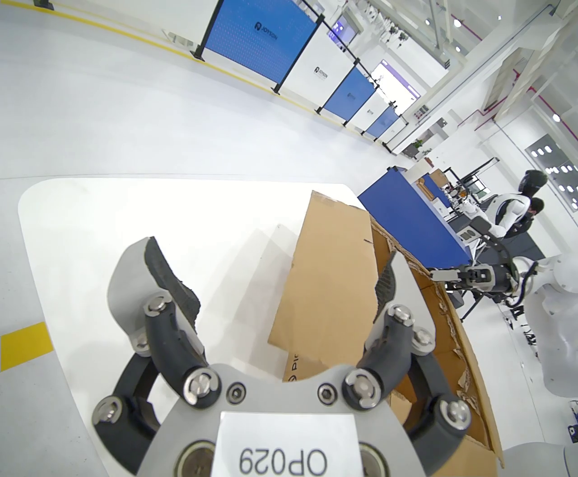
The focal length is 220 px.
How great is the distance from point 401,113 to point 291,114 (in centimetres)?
425.2

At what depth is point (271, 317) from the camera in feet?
1.128

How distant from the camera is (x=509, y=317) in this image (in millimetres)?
4180

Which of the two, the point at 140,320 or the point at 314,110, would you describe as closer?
the point at 140,320

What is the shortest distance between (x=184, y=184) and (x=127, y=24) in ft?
8.731

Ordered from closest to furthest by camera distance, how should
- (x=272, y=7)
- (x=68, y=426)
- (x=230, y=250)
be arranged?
(x=68, y=426)
(x=230, y=250)
(x=272, y=7)

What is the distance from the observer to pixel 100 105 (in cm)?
117.8

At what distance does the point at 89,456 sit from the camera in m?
0.157

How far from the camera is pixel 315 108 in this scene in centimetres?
408.9

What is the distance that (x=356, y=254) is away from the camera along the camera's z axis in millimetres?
259

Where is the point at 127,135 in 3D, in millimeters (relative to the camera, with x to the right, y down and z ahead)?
(-875, -611, 1193)

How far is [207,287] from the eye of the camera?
30.8 cm

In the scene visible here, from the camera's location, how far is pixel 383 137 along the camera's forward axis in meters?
6.169

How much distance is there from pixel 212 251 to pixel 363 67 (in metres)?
4.957

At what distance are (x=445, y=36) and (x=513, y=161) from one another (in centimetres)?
343.1

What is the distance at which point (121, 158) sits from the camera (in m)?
1.098

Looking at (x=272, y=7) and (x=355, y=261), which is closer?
(x=355, y=261)

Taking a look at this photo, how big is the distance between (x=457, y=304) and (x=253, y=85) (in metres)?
3.759

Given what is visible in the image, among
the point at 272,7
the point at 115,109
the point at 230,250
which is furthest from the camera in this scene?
the point at 272,7

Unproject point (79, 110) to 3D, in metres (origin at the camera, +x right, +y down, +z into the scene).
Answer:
(-1.081, -0.711, 1.076)

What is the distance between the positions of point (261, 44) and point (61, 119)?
8.457ft

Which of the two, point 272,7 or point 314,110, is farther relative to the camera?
point 314,110

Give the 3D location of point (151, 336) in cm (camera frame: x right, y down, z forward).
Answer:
(-4.4, 3.2, 7.3)
